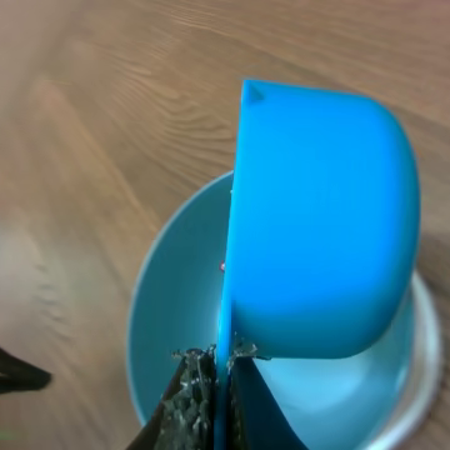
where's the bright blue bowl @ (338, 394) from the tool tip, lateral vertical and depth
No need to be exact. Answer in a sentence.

Seen from the gripper's frame, the fingertips reach the bright blue bowl @ (338, 394) by moving 2 inches right, 4 inches down and 4 inches forward.

